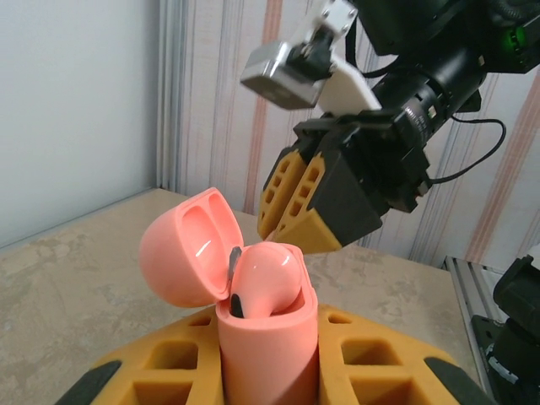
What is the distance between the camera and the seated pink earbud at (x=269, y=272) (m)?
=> 0.074m
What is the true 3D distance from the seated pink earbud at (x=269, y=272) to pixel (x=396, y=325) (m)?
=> 0.484m
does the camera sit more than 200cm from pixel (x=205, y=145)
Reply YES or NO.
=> NO
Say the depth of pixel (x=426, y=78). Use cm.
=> 22.2cm
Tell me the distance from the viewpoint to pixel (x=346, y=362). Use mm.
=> 76mm
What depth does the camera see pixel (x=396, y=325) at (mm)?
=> 484mm
